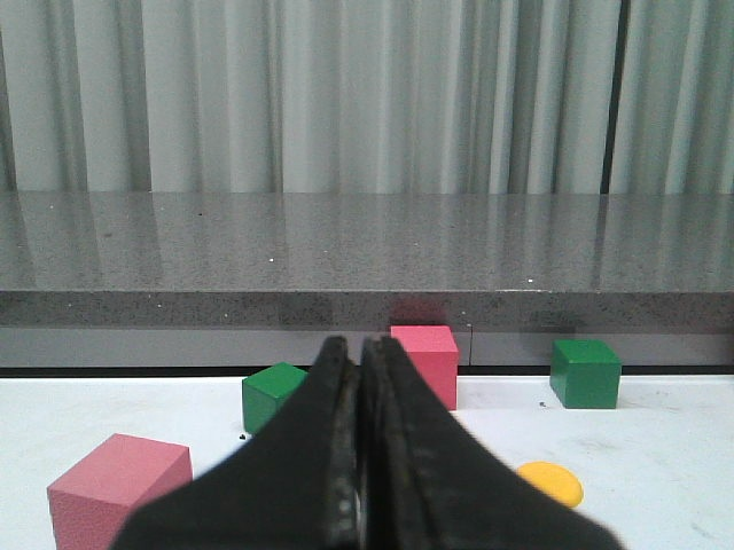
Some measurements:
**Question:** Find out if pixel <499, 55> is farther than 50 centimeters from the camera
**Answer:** Yes

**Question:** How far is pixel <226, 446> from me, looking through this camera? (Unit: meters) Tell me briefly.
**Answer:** The z-distance from the camera to pixel <226, 446> is 0.468 meters.

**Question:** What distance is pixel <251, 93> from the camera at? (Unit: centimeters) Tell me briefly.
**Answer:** Pixel <251, 93> lies at roughly 115.6 centimeters from the camera.

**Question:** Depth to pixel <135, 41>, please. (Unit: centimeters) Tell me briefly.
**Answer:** Relative to the camera, pixel <135, 41> sits at a depth of 113.4 centimeters.

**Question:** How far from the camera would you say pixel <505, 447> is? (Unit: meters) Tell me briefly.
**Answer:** The distance from the camera to pixel <505, 447> is 0.469 meters.

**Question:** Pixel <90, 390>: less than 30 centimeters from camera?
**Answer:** No

